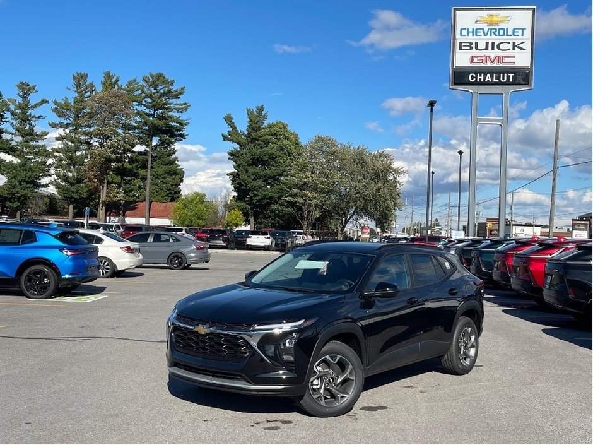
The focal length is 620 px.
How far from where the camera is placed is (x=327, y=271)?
6785 mm

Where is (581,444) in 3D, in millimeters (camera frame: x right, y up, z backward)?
(2419, -1882, -5289)

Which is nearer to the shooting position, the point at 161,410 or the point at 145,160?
the point at 161,410

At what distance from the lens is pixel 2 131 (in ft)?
230

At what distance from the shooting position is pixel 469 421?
5781 mm

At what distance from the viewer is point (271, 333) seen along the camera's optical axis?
5.43 meters

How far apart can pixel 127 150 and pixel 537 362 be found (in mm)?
63640

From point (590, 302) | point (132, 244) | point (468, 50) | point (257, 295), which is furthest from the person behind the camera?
point (468, 50)

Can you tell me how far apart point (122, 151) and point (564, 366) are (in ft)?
208

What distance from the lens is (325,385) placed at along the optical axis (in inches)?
228

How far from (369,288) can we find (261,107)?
7232 centimetres

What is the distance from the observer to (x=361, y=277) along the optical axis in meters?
6.51

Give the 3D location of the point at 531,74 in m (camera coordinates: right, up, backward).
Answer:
(13.90, 8.73, -36.91)

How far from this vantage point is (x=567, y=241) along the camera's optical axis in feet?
50.3

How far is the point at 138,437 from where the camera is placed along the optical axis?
16.7ft

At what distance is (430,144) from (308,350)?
41.8m

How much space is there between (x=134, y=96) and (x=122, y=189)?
11.0 metres

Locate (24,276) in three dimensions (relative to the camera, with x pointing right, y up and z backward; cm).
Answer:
(-605, -121, -1390)

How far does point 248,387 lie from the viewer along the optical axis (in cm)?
541

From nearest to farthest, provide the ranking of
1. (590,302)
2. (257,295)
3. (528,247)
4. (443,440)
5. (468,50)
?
(443,440)
(257,295)
(590,302)
(528,247)
(468,50)

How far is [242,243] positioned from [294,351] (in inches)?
1886

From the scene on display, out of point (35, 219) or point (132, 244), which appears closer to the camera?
point (132, 244)

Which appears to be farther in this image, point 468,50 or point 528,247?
point 468,50
